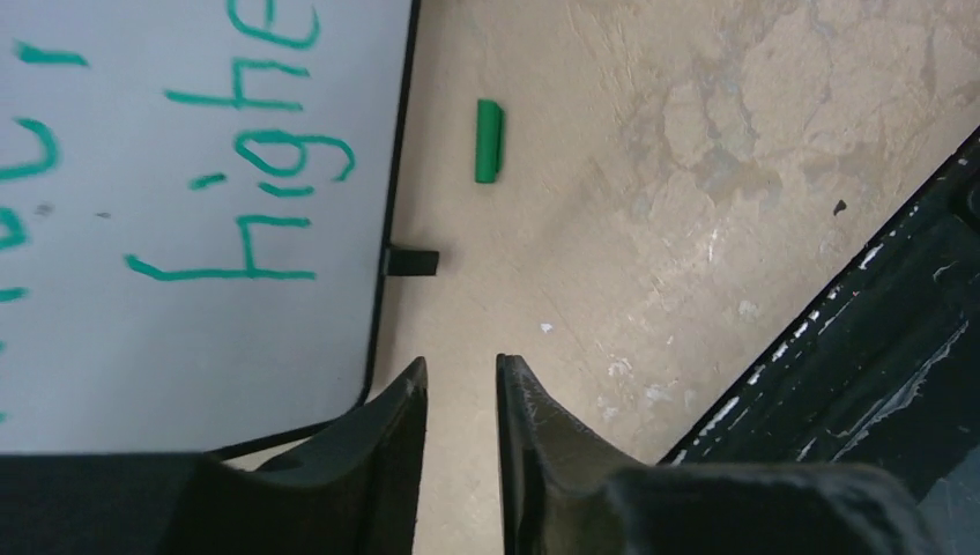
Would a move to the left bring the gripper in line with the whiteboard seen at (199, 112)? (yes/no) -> Yes
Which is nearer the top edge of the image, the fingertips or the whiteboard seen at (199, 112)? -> The whiteboard seen at (199, 112) is closer to the top edge than the fingertips.
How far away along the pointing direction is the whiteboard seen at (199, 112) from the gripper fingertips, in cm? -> 7.2 cm more.
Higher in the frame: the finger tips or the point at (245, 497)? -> The finger tips are higher in the frame.
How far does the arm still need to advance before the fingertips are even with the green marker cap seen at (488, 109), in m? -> About 0.152 m.
